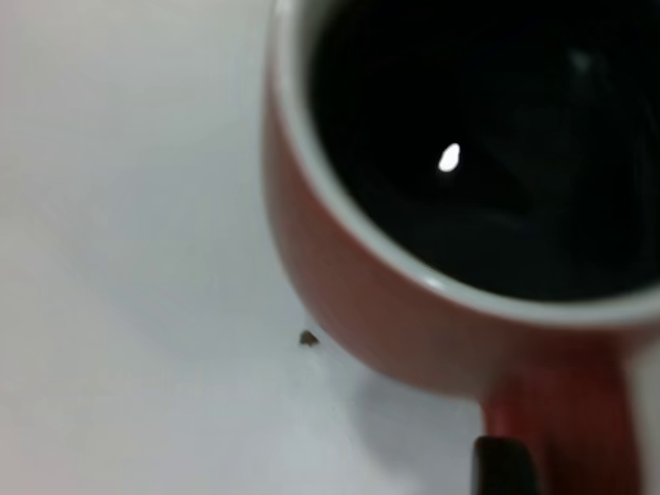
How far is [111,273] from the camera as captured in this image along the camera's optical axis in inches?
8.59

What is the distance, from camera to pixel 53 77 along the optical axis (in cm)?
22.8

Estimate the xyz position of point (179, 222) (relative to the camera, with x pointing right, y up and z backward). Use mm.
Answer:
(-40, 6, -220)

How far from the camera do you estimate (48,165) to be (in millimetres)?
222

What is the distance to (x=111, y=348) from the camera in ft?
0.707

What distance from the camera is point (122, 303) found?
0.713ft

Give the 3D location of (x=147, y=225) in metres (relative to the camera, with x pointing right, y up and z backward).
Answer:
(-0.048, 0.006, -0.220)

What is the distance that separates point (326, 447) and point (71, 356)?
0.227ft

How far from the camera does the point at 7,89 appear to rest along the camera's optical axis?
0.228 metres

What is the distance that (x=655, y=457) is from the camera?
0.212 metres

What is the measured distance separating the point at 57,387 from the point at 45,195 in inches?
1.97

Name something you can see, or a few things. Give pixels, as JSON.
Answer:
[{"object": "handle", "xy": [581, 479]}, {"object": "coffee", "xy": [520, 111]}]

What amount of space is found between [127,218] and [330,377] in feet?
0.221

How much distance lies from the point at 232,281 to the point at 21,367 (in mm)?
57

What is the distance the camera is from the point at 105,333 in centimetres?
21.6
